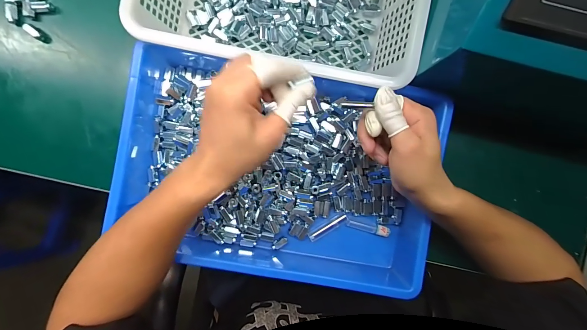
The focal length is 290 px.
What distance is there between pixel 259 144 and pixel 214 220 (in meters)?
0.168

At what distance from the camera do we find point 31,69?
378 millimetres

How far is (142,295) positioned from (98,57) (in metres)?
0.309

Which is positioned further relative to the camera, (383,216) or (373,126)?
(383,216)

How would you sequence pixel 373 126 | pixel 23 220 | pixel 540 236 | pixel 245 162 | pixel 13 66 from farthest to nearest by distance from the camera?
pixel 23 220
pixel 13 66
pixel 540 236
pixel 373 126
pixel 245 162

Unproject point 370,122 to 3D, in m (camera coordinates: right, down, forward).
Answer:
(0.073, -0.040, 0.276)

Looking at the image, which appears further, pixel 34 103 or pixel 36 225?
pixel 36 225

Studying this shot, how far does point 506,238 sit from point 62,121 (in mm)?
551

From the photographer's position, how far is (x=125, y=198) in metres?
0.332

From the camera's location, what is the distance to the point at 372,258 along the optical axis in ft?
1.311

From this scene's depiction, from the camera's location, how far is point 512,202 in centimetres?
41.0

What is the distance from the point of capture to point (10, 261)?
98.3cm

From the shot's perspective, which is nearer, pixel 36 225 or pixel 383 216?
pixel 383 216

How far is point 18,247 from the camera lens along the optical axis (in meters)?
1.028

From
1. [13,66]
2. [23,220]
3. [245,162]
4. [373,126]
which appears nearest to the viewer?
[245,162]

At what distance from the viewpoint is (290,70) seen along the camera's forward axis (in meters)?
0.253

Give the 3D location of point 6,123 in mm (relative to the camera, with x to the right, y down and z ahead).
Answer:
(-377, -55, 382)

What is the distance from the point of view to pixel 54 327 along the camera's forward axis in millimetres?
262

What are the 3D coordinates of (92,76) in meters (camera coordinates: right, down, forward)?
(-0.266, -0.117, 0.383)

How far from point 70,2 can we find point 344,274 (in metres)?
0.512

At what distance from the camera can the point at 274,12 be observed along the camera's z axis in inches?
14.98

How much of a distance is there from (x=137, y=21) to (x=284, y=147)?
0.212 meters

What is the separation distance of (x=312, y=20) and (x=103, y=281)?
1.229ft
